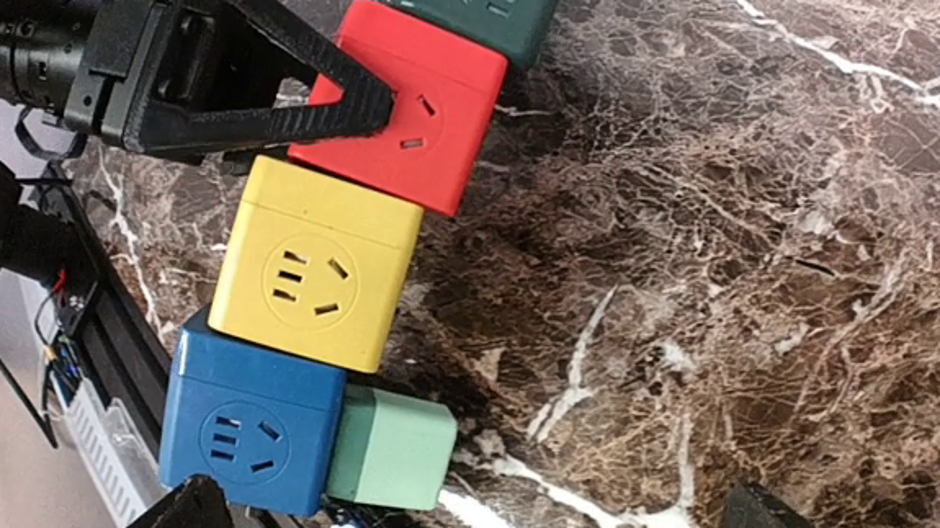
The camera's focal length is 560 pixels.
[request] After a quarter turn clockwise of the image, which of the blue cube at column 250, row 420 or the red cube at column 443, row 77 lies closer to the right edge?
[reply] the red cube
[request] Turn the image a quarter turn anticlockwise: which of the red cube at column 443, row 77 or the blue cube at column 250, row 420 is then nearer the right-hand edge?
[reply] the blue cube
[request] When the blue cube at column 250, row 420 is pulled away from the red cube at column 443, row 77, which side of the blue cube at column 250, row 420 goes last, left or right?
[reply] right
[request] If the camera turned toward the blue cube at column 250, row 420 and badly overshot, from which edge of the view would the blue cube at column 250, row 420 leave, left or right?
[reply] right
